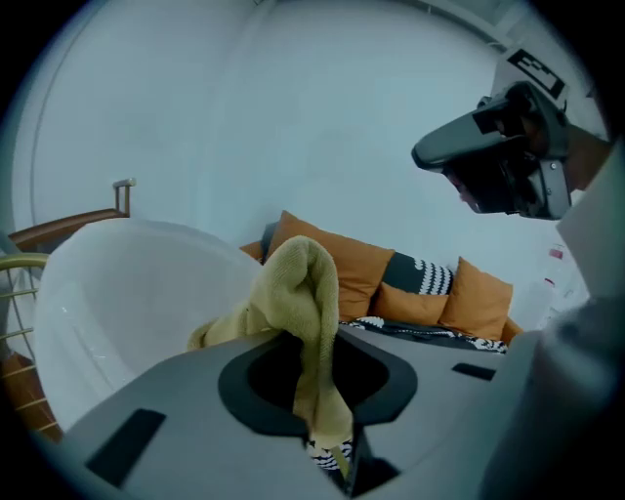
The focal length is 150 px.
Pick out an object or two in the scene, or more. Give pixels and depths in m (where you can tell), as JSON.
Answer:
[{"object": "yellow-green terry cloth", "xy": [298, 284], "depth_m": 0.092}, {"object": "smooth white moulded shell seat", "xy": [128, 292]}]

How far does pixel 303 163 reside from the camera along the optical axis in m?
0.697

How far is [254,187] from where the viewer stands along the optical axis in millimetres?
773

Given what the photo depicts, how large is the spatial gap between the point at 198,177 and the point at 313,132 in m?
0.812

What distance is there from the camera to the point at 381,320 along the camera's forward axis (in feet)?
1.792

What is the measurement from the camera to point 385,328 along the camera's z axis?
52.5 centimetres

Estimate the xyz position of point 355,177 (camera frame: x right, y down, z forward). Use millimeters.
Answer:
(210, -360, 676)

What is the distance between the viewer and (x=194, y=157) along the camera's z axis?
29.73 inches

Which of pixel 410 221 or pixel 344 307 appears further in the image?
pixel 410 221

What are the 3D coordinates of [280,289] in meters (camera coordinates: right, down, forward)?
(-0.020, 0.024, 0.085)

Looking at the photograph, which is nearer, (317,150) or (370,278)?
(370,278)

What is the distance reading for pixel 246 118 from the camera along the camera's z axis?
0.662m

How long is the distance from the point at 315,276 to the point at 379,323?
0.588 metres

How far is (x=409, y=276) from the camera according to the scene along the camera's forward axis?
65.4 centimetres

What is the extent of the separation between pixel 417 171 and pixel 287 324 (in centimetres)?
88.6

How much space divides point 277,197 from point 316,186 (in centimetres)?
22.2

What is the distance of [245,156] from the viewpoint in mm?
729

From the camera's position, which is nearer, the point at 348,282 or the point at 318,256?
the point at 318,256
